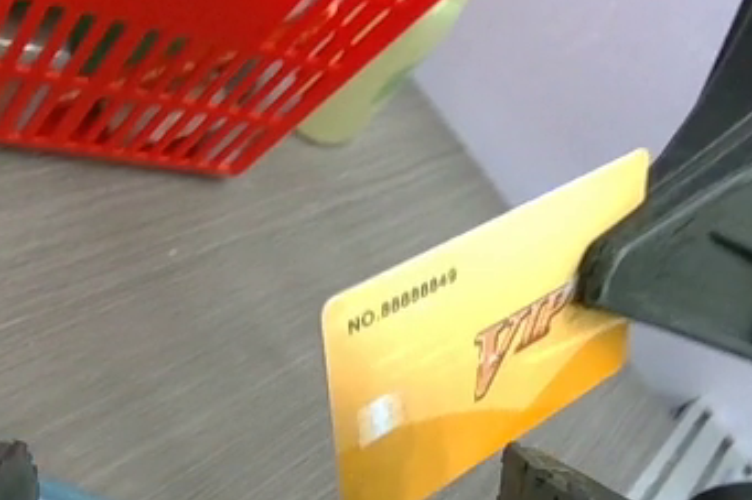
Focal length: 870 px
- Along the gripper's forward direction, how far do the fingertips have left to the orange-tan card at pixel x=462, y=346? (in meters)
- 0.023 m.
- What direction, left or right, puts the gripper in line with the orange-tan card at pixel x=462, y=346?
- Right.
